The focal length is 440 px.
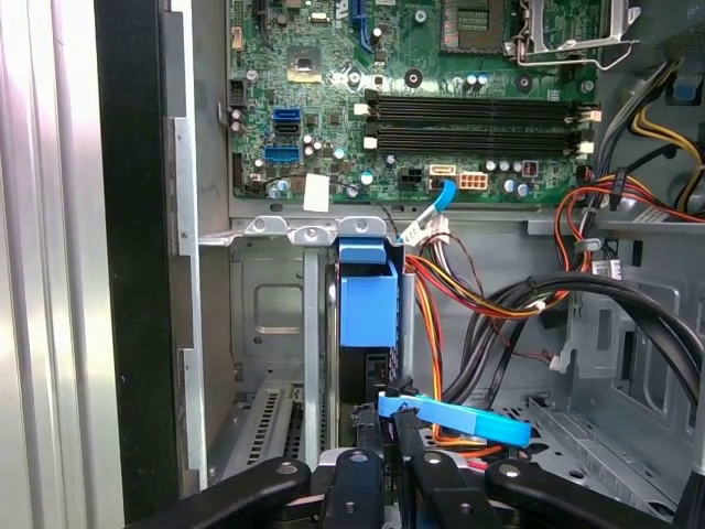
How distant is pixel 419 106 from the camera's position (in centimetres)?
28.6

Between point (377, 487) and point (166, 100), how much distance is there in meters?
0.127

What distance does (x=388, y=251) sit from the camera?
0.164m

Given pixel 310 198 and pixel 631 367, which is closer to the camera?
pixel 310 198

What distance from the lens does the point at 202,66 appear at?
0.221 meters

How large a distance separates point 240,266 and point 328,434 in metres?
0.171

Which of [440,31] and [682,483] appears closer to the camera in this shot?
[682,483]

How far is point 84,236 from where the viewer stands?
1.004 feet

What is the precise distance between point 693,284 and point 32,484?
45.3 centimetres

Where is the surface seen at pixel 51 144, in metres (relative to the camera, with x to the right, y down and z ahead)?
(-0.208, -0.086, 0.297)

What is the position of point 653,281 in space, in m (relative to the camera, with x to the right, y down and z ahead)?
(0.169, 0.007, 0.242)

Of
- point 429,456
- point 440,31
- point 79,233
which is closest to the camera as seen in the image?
point 429,456

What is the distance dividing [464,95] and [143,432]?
0.267 metres

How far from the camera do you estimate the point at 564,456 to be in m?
0.259

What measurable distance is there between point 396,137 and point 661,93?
176 mm

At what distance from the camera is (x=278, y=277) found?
31.4cm

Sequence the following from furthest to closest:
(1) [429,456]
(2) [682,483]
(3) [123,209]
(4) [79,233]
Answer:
(4) [79,233] → (2) [682,483] → (3) [123,209] → (1) [429,456]

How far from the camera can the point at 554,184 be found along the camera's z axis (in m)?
0.301

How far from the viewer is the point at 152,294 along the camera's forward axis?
14.0cm

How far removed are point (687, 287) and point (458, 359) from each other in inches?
5.93

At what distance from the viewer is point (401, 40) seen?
285mm

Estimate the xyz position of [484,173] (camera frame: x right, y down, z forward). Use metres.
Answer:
(0.087, -0.064, 0.288)

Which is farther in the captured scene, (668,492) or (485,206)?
(485,206)
